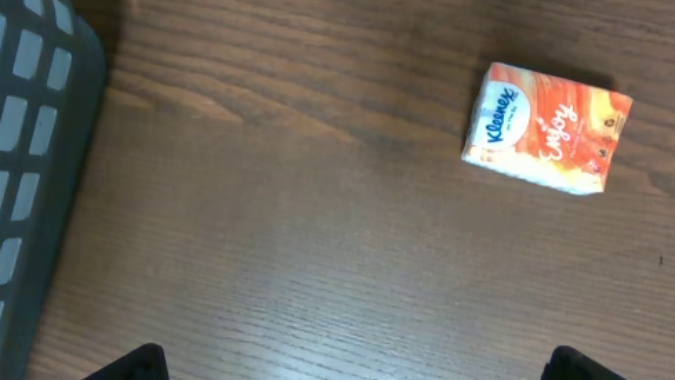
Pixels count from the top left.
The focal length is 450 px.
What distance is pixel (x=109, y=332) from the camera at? 0.291 meters
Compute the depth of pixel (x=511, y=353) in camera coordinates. 0.255 meters
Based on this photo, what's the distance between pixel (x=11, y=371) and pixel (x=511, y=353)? 0.306 meters
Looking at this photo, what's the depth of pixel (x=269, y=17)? 0.286 meters
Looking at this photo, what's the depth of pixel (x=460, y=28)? 0.269 meters
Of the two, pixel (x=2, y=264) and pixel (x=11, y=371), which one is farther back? pixel (x=11, y=371)
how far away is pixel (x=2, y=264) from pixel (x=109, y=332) 0.079 meters
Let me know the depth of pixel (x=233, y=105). 0.286 meters
